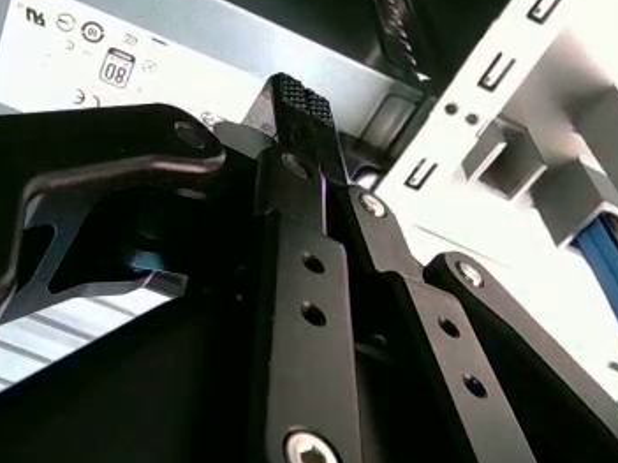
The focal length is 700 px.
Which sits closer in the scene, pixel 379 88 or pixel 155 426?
pixel 155 426

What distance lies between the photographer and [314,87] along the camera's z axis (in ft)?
0.686

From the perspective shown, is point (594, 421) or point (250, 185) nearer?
point (594, 421)

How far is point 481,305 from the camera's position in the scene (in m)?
0.110

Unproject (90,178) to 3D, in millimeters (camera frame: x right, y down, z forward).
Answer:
(-29, -7, 92)

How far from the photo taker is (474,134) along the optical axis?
0.203 meters

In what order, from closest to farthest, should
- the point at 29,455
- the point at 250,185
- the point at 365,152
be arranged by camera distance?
the point at 29,455 → the point at 250,185 → the point at 365,152

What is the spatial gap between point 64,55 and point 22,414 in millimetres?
160

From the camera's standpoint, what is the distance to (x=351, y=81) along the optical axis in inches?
8.21

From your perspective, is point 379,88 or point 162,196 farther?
point 379,88

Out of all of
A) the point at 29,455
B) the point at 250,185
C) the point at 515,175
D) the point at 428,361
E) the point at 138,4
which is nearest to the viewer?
the point at 29,455

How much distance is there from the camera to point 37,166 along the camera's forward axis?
0.086 m

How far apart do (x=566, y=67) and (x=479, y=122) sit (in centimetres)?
20.0

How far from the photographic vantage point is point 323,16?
220mm

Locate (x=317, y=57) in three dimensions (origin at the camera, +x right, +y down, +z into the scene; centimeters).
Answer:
(0.3, -5.2, 20.3)

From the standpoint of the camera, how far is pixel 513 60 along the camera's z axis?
18.9 centimetres

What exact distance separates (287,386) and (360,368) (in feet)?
0.071

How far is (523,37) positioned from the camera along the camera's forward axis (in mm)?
185

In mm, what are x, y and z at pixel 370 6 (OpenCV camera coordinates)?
(23, -84, 256)

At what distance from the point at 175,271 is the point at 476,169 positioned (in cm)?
27.4

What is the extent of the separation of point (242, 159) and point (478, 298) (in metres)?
0.045

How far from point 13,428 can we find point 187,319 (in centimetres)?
2.7

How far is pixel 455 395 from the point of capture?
0.267 feet
